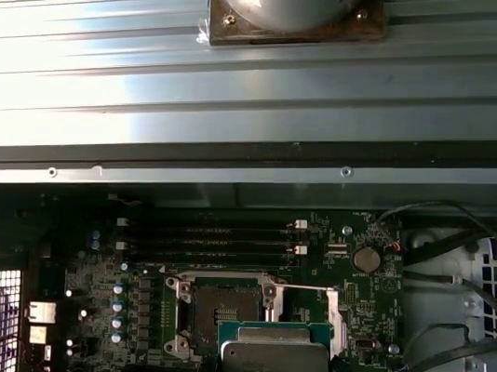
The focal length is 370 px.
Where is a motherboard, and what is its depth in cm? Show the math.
Pixel: (154, 276)
Edge pixels: (69, 310), (402, 300)
Size in pixels = √((402 - 69)² + (310 - 300)²) = 333 px
Actual size ≈ 27.6 cm
Depth = focal length · actual size / size in pixels = 370 · 27.6 / 333 = 30.7 cm
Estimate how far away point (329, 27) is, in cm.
32.1
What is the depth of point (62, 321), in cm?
31.2
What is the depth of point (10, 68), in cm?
37.0
